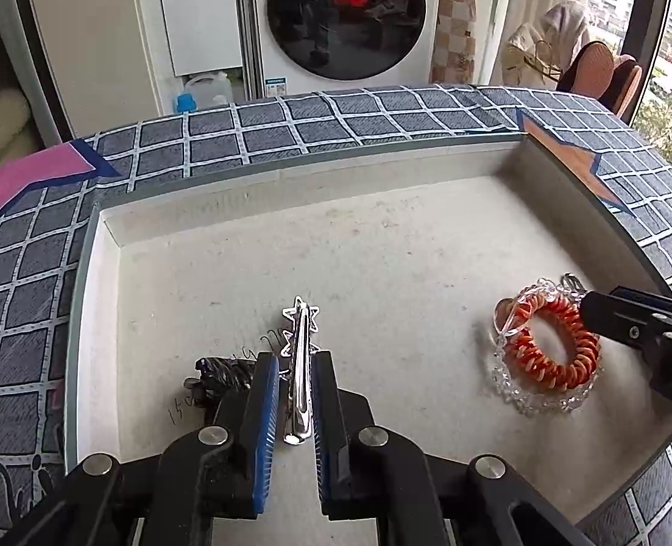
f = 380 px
**Question:** What's the depth to the shallow white tray at (x=194, y=228)?
**Answer:** Roughly 20.4 cm from the viewpoint.

**Question:** What's the depth to the washing machine at (x=341, y=14)?
**Answer:** Roughly 94.4 cm from the viewpoint.

**Question:** What's the depth to the silver star hair clip at (x=301, y=331)?
**Answer:** Roughly 15.4 cm from the viewpoint.

**Question:** What's the depth to the spot at (x=233, y=7)?
**Answer:** Roughly 88.6 cm from the viewpoint.

